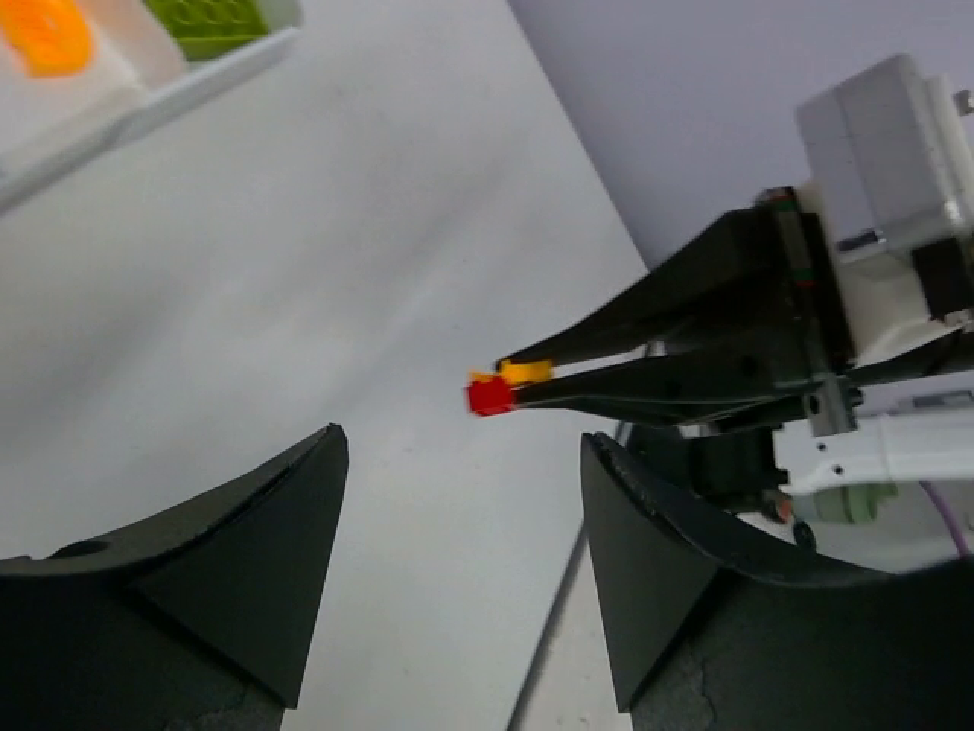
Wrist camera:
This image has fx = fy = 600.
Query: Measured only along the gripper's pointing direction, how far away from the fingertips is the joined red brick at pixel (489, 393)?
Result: Around 2.0 inches forward.
